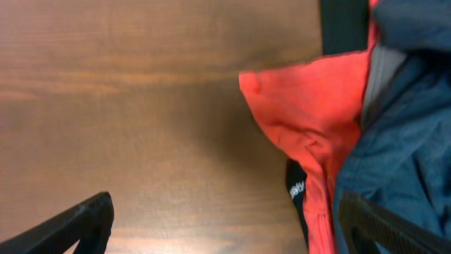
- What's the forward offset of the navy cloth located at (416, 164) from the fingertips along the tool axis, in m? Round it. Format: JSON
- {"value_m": 0.11}
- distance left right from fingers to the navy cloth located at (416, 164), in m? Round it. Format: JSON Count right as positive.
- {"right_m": 0.18}
